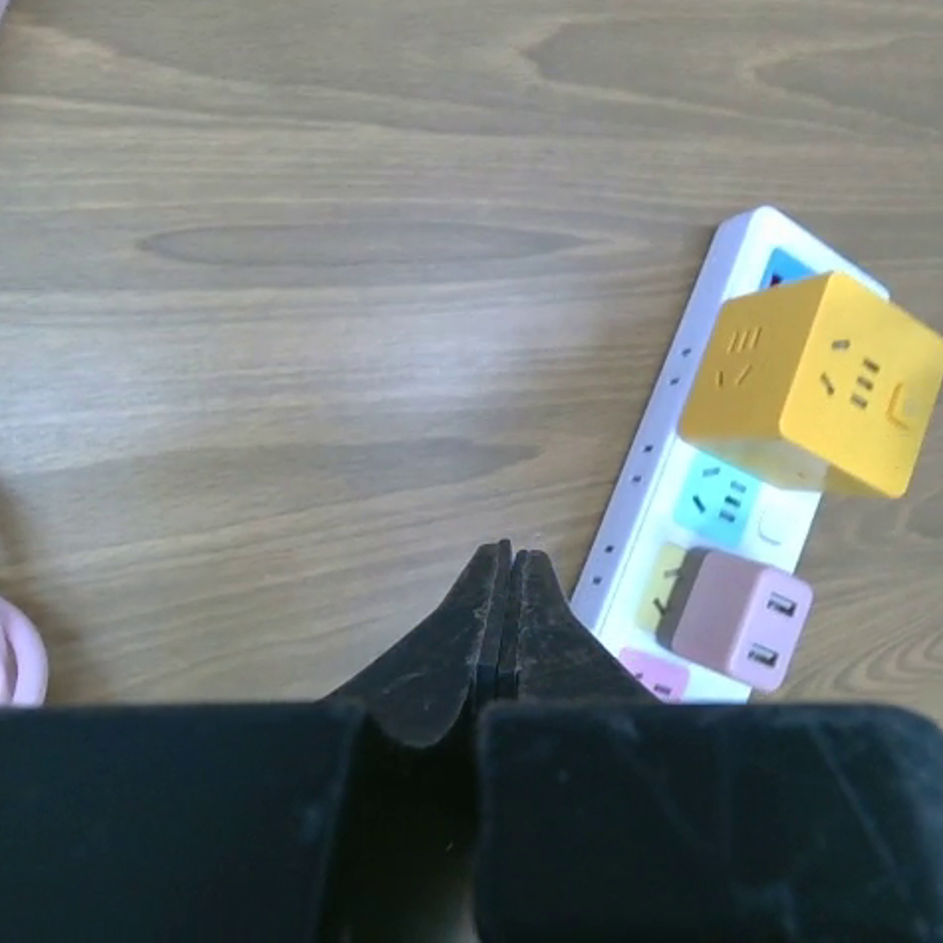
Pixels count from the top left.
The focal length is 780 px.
1. After a horizontal flip (left swapped with right), which half of the image would the plug at pixel <741, 624> be in, left or right?
Left.
2. If something struck the yellow cube at pixel <814, 388> on its right as seen in the photo, would the yellow cube at pixel <814, 388> move toward the middle or the edge of the frame?
The middle.
3. If the plug at pixel <741, 624> were pushed a little toward the right edge of the frame, would it get farther from the centre?
Yes.
